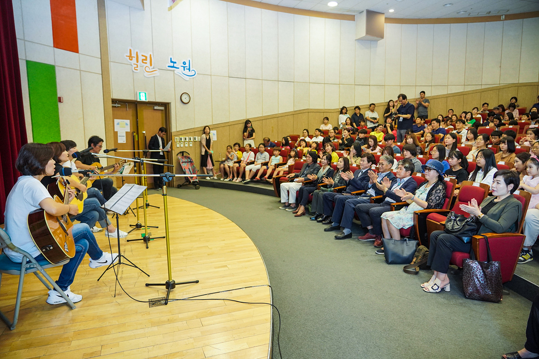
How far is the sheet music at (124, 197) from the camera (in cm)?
257.4
